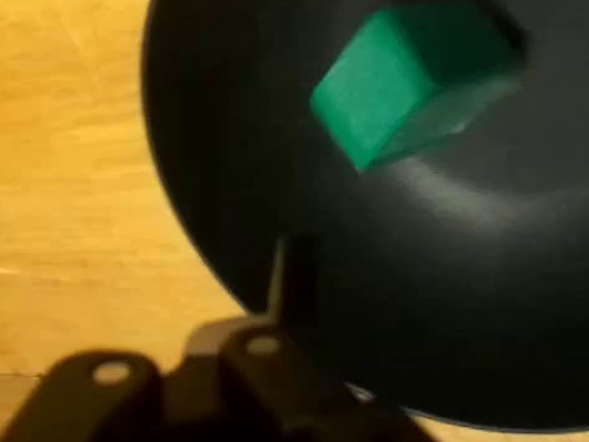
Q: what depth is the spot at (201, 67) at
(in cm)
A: 24.6 cm
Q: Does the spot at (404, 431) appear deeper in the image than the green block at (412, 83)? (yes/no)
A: no
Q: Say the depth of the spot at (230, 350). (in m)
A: 0.120 m
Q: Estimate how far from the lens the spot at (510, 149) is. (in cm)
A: 27.0 cm
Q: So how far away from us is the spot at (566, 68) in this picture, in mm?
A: 249 mm
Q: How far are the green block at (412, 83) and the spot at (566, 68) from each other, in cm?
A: 5.3 cm
